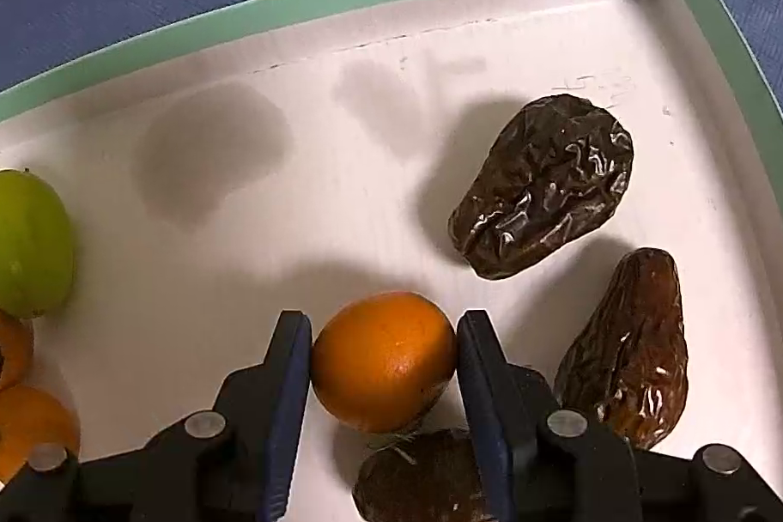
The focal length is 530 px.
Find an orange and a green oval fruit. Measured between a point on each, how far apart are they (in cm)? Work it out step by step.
Orange: at (382, 361), depth ≈ 10.2 cm
Green oval fruit: at (20, 238), depth ≈ 13.6 cm
Offset across the image ≈ 11.4 cm
Depth offset = 13.6 - 10.2 = 3.4 cm
Total distance = √(offset across the image² + depth offset²) = √(11.4² + 3.4²) = 11.9 cm
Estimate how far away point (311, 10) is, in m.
0.164
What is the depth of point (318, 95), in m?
0.174
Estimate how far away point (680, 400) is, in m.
0.102
